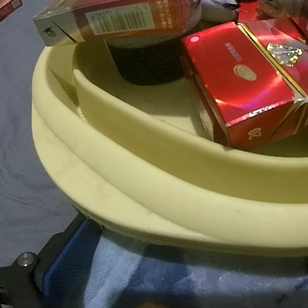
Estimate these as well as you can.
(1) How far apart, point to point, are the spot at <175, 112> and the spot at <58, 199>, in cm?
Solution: Around 7.1 centimeters.
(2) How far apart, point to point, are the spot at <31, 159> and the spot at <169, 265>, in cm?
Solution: Around 9.6 centimeters.
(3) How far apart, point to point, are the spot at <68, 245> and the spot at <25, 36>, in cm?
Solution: Around 24.2 centimeters.
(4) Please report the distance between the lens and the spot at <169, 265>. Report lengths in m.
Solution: Around 0.090 meters.
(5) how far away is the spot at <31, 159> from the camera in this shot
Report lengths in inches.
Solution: Around 5.1 inches.
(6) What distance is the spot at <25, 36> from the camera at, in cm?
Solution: Around 22.3 centimeters.
